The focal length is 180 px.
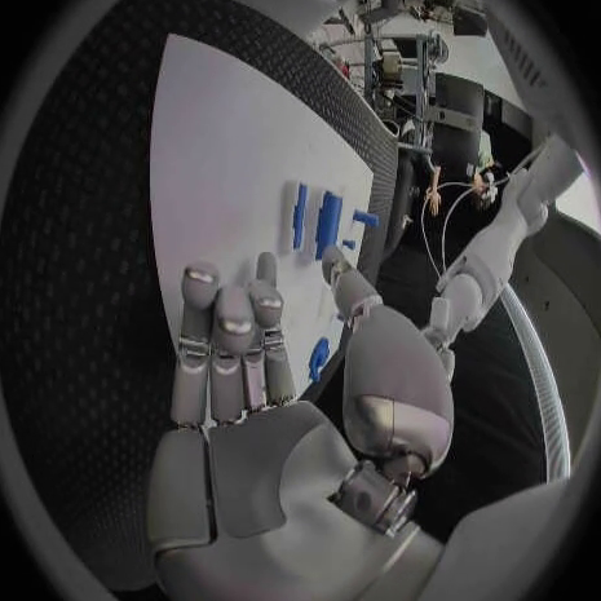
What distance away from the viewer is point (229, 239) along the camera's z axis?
11.9cm

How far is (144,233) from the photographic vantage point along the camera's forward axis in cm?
7.2

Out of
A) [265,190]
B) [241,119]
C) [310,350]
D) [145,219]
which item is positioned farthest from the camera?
[310,350]

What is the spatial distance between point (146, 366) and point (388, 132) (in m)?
0.584

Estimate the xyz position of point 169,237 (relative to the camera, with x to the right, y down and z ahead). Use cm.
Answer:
(-7.7, -3.0, 8.3)

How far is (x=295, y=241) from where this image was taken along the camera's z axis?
16.4cm

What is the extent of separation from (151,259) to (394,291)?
6.717ft

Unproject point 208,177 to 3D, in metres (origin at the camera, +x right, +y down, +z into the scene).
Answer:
(-0.057, -0.062, 0.090)

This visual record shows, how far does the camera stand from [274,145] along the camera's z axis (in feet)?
0.393

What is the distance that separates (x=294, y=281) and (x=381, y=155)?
0.370 meters

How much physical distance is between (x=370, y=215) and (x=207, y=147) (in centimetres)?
24.7

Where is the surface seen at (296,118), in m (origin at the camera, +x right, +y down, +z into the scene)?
(-0.003, -0.132, 0.126)

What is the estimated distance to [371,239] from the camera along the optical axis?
1.528 ft

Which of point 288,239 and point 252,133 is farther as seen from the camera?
point 288,239

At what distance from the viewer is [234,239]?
123 mm

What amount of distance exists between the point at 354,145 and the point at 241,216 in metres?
0.227

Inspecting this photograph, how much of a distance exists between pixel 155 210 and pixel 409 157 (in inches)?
59.11

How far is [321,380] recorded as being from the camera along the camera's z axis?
0.481 metres

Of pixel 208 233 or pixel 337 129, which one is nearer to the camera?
pixel 208 233

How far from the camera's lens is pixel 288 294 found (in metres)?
0.205

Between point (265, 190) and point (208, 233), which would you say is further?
point (265, 190)

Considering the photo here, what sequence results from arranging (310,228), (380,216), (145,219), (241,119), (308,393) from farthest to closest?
(380,216)
(308,393)
(310,228)
(241,119)
(145,219)

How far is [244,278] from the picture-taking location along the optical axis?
14.3 cm
